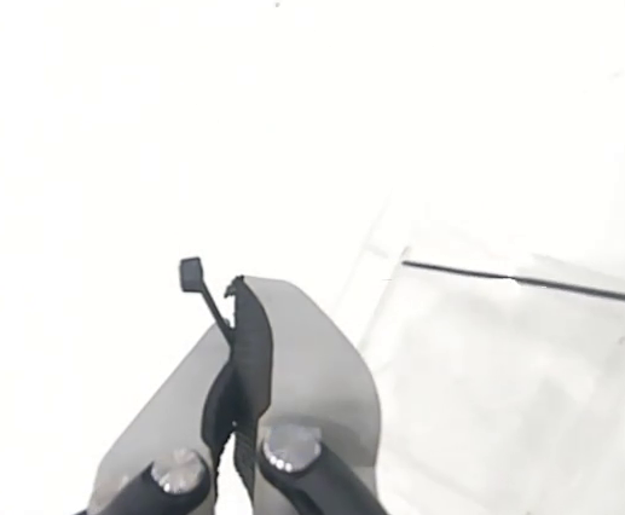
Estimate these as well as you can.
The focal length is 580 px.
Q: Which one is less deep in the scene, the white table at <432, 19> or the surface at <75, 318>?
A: the white table at <432, 19>
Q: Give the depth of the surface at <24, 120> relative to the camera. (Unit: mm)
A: approximately 342 millimeters
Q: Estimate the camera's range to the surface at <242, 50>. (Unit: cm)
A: approximately 29.0 centimeters
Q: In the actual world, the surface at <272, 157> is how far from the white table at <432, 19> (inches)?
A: approximately 3.5 inches
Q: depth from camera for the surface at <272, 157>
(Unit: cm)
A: approximately 27.3 centimeters
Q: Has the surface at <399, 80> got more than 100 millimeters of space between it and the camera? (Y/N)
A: Y
